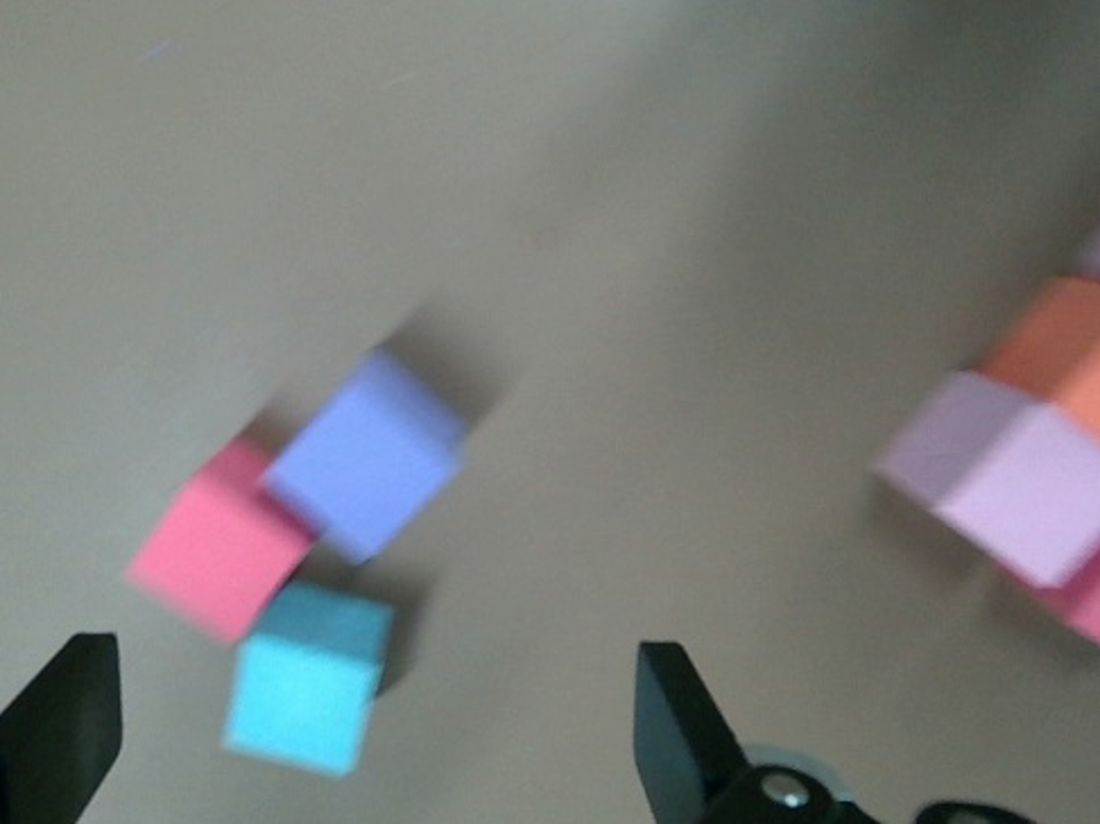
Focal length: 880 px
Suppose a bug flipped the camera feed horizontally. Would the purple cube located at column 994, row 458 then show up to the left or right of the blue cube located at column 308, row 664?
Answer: left
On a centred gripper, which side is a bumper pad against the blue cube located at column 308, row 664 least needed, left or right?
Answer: right
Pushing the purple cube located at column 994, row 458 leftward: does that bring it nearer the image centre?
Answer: yes
